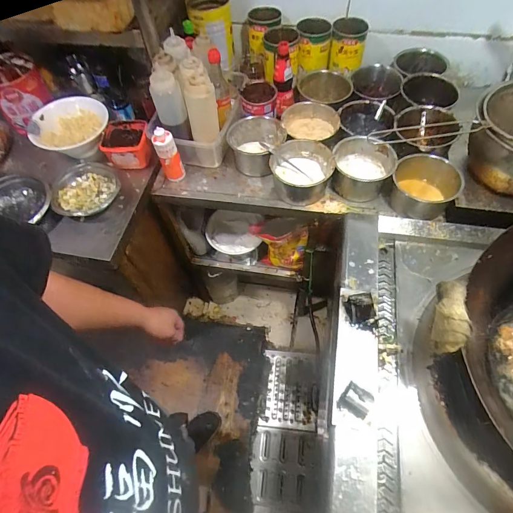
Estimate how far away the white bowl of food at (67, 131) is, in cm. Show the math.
Endpoints: (31, 121), (109, 121)
True span ≈ 21.9 cm
Apparent span = 109 − 31 = 78 px
Focal length ≈ 340 px
Depth = focal length × true span ÷ apparent span = 340 × 21.9 ÷ 78 = 95.5 cm
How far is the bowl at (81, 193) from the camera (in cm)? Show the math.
Endpoints: (51, 190), (120, 190)
True span ≈ 18.1 cm
Apparent span = 120 − 51 = 69 px
Depth = focal length × true span ÷ apparent span = 340 × 18.1 ÷ 69 = 89.2 cm
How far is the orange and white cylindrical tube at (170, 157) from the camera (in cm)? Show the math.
Endpoints: (157, 126), (179, 181)
True span ≈ 15.1 cm
Apparent span = √((179 − 157)² + (181 − 126)²) = 59 px
Depth = focal length × true span ÷ apparent span = 340 × 15.1 ÷ 59 = 87.0 cm
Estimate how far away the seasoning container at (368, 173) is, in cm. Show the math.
Endpoints: (364, 136), (364, 202)
True span ≈ 16.8 cm
Apparent span = 202 − 136 = 66 px
Depth = focal length × true span ÷ apparent span = 340 × 16.8 ÷ 66 = 86.5 cm
